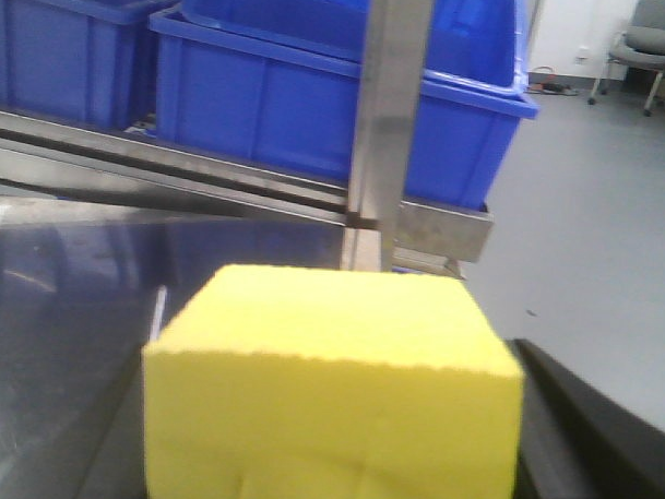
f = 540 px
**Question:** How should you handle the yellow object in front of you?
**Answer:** Grip its sides gently and evenly

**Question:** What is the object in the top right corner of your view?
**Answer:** A grey chair on casters

**Question:** What's the distance to the yellow foam block located at <331, 380> from the camera position? Tell me briefly.
**Answer:** Approximately 75mm.

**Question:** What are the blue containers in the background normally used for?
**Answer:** Storing and carrying items

**Question:** Please estimate how far the point at <34, 235> lies from the yellow foam block located at <331, 380>. Answer in a sentence.
**Answer:** It comes to 583mm.

